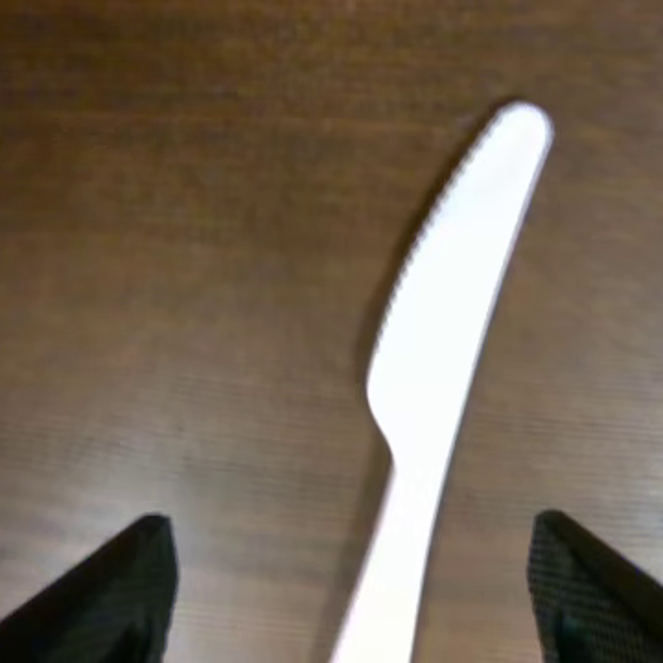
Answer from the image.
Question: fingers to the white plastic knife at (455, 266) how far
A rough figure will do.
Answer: approx. 6cm

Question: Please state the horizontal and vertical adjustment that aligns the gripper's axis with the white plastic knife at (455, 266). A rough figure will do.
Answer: 2cm right / 3cm up

